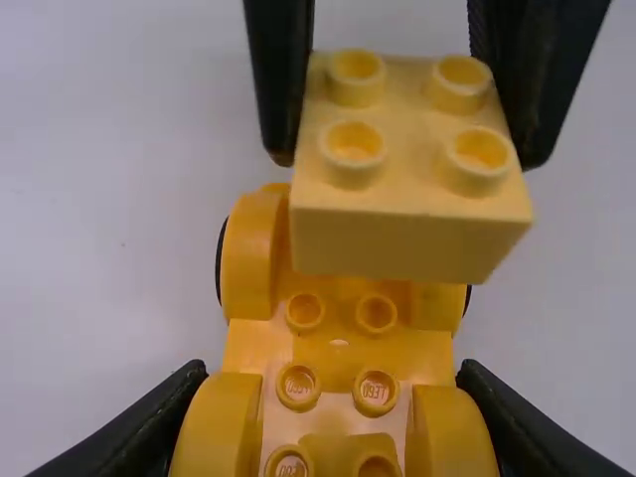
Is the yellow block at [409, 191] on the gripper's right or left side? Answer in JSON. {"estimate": "right"}
